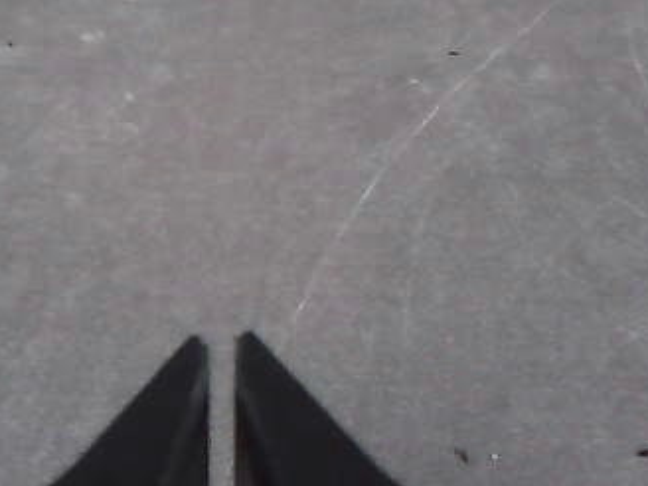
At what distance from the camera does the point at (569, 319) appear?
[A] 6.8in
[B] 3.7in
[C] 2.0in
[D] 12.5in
[D] 12.5in
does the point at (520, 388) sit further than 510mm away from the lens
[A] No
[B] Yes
[A] No
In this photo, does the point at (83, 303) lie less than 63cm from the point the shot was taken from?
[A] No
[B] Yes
[B] Yes
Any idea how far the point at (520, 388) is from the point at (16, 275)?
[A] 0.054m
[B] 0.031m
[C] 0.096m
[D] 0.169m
[D] 0.169m
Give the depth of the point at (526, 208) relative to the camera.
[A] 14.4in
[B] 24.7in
[A] 14.4in
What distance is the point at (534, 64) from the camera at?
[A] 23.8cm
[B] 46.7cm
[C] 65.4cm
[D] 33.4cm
[B] 46.7cm
